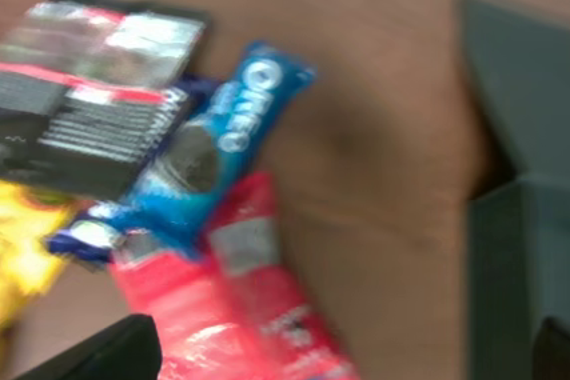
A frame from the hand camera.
whats the distance to the blue packet at (186, 182) from the gripper fingers
In m, please. A rough figure will do. 0.17
